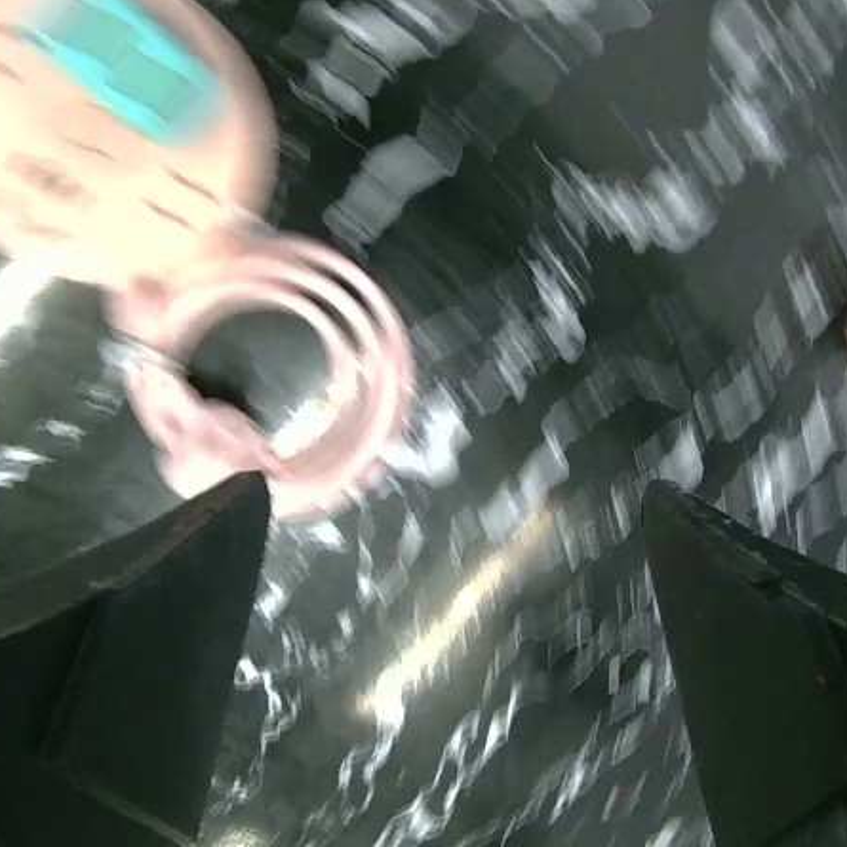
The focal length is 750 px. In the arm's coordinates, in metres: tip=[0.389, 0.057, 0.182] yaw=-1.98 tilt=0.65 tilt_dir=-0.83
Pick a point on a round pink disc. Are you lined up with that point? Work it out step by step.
Round pink disc: pixel (84, 115)
Spot straight below the gripper: (338, 337)
Offset right in the picture ≈ -0.081 m
Offset up in the picture ≈ 0.079 m
Picture right, in the arm's axes = (cos(yaw), sin(yaw)) = (cos(-1.98), sin(-1.98)) = (-0.398, -0.917)
Picture up, in the arm's axes = (-sin(yaw), cos(yaw)) = (0.917, -0.398)
Move = offset right * picture right + offset up * picture up = -0.081 * (-0.398, -0.917) + 0.079 * (0.917, -0.398) = (0.105, 0.043) m
Goal = tip + move = (0.389, 0.057) + (0.105, 0.043) = (0.494, 0.100) m
Distance to move = sqrt(0.105^2 + 0.043^2) = 0.113 m
Lined up (within 0.02 m)? 0.113 >= 0.02, so no
